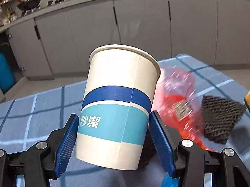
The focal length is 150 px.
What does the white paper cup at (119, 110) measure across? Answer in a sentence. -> The physical width of the white paper cup at (119, 110) comes out to 49 millimetres.
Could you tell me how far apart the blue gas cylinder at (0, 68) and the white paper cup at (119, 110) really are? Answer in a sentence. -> Measured in 3D, the distance from the blue gas cylinder at (0, 68) to the white paper cup at (119, 110) is 1877 millimetres.
